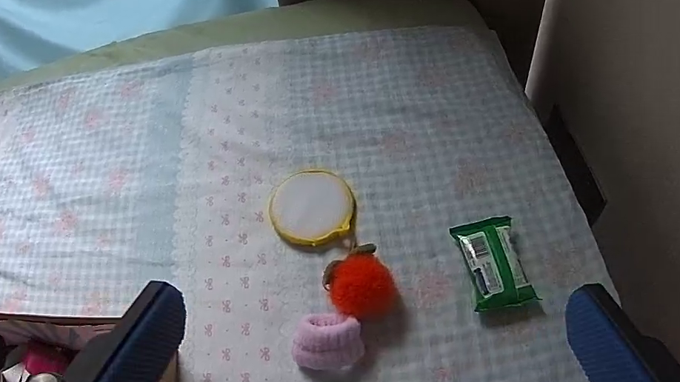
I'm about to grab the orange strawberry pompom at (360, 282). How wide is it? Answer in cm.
6.9cm
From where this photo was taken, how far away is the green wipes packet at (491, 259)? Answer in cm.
48.8cm
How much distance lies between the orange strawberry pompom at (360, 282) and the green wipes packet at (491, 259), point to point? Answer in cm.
15.0cm
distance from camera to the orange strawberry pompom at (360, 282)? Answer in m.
0.453m
